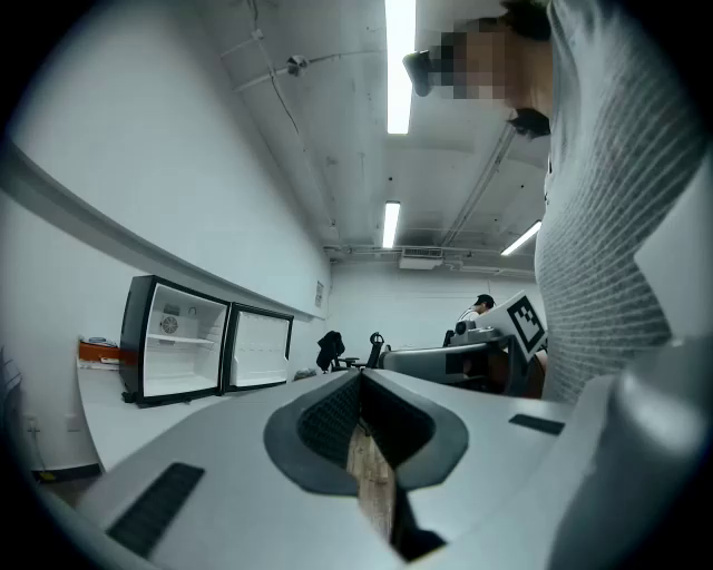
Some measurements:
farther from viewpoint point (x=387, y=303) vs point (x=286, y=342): point (x=387, y=303)
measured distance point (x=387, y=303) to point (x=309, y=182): 10.2 ft
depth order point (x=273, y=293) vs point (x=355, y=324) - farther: point (x=355, y=324)
